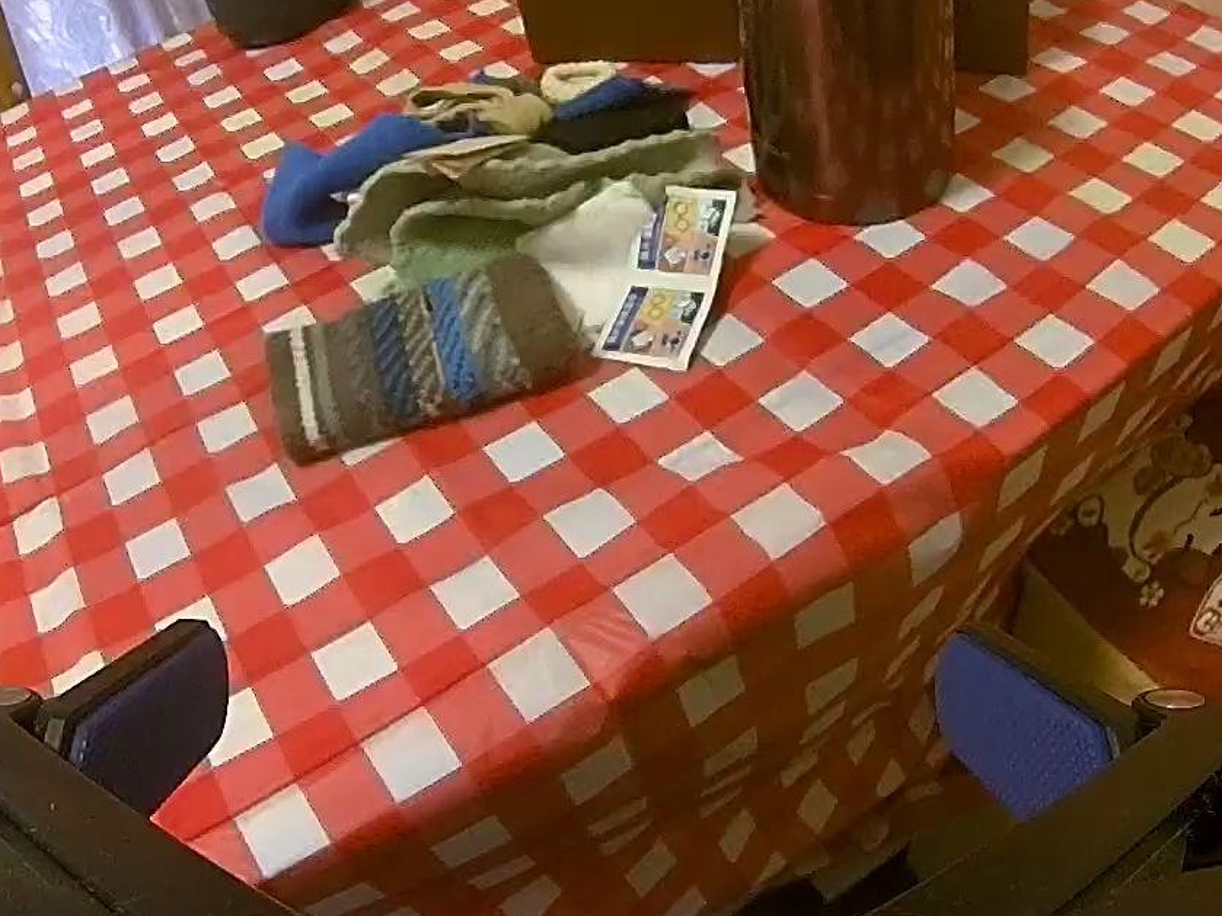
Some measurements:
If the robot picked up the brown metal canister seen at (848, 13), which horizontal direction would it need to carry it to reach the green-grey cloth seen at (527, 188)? left
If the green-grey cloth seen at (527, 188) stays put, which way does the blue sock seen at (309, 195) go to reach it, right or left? right
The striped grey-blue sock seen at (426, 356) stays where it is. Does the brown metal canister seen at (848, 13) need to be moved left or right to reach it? left
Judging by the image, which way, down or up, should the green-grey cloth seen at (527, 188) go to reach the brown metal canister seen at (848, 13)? up
